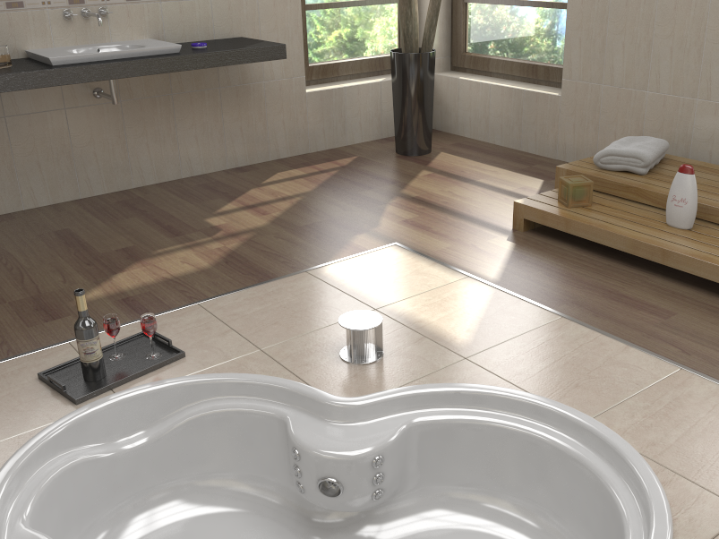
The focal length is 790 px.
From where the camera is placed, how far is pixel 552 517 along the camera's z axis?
7.77 feet

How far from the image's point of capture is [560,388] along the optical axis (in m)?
2.46

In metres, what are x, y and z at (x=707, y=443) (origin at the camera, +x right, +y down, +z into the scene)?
(0.97, 0.48, 2.17)

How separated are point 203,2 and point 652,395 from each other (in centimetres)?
339

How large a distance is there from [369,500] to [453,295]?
1024 millimetres

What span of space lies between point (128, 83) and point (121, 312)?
185 cm

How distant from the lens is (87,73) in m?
3.82

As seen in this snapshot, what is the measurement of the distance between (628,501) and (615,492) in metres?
0.05

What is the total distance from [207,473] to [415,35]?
3.31 metres

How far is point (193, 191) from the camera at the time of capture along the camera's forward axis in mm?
4555

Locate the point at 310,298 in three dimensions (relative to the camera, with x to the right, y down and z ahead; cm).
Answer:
(-19, 12, 315)

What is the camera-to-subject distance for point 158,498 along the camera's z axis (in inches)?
101

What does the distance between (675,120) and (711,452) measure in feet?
8.44

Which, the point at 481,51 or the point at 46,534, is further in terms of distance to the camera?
the point at 481,51

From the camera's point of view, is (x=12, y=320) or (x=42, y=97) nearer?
(x=12, y=320)

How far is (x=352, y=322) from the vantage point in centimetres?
264

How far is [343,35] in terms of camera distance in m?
5.40

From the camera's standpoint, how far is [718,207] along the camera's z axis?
3347mm

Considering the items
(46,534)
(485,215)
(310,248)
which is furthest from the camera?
(485,215)

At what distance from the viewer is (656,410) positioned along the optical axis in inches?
91.7

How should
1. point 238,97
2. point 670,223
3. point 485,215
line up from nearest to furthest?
point 670,223, point 485,215, point 238,97

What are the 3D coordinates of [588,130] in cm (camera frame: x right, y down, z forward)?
(137, -83, 471)
